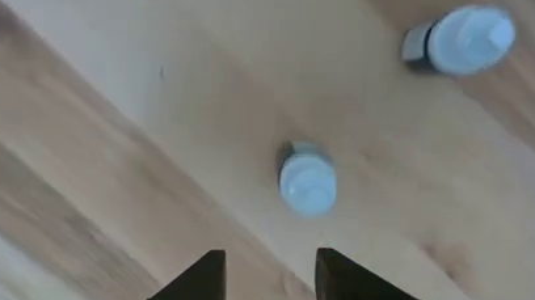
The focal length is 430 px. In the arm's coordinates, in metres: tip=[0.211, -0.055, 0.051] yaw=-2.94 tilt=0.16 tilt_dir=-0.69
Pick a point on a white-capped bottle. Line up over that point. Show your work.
White-capped bottle: at (307, 181)
Where the gripper would land: (277, 211)
Gap right in the image: about 0.008 m
Gap up in the image: about 0.020 m
Image right, in the arm's axes = (cos(yaw), sin(yaw)) = (cos(-2.94), sin(-2.94)) = (-0.980, -0.200)
Image up, in the arm's axes = (-sin(yaw), cos(yaw)) = (0.200, -0.980)
Move = gap right * image right + gap up * image up = 0.008 * (-0.980, -0.200) + 0.020 * (0.200, -0.980) = (-0.004, -0.021) m
New position = tip + move = (0.211, -0.055) + (-0.004, -0.021) = (0.207, -0.076) m
Length of the move = sqrt((-0.004)^2 + (-0.021)^2) = 0.021 m
Already lined up (within 0.02 m)? 0.021 >= 0.02, so no
